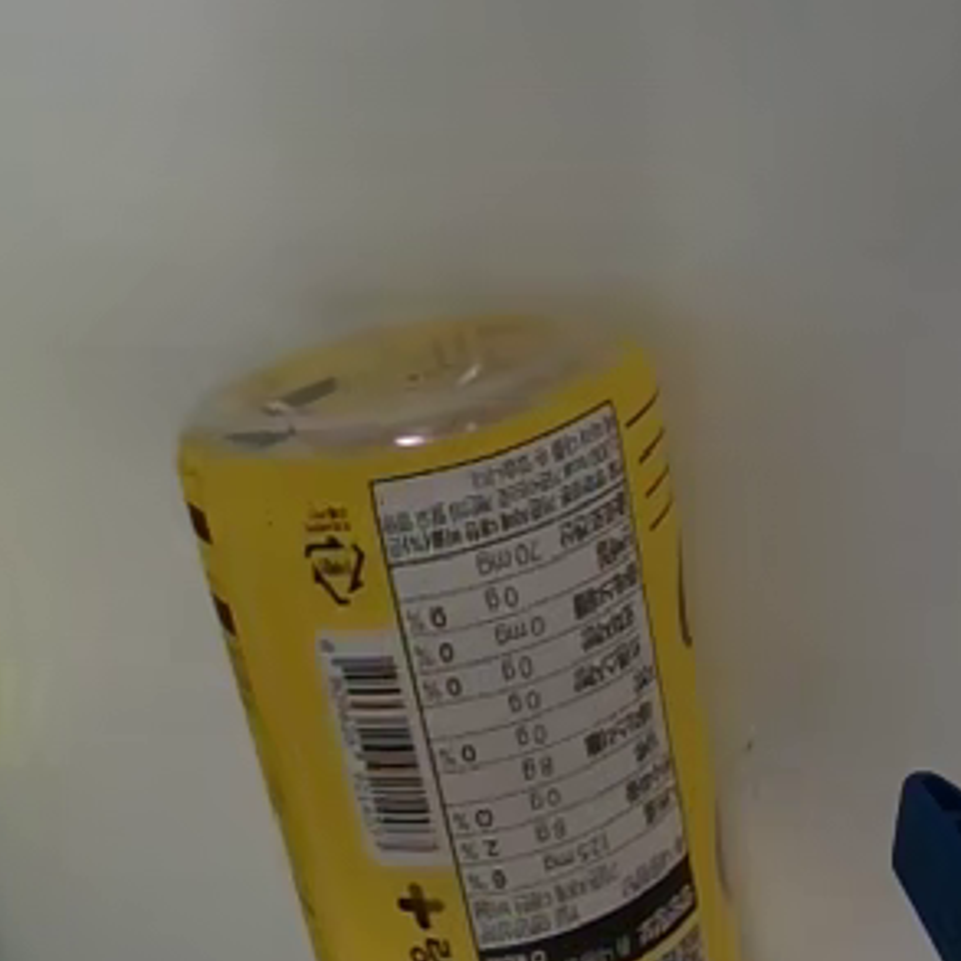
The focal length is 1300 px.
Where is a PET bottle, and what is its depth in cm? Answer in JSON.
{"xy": [506, 844], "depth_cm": 15.7}
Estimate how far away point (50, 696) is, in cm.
30.7
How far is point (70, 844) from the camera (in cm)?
32.9
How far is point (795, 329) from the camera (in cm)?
17.2
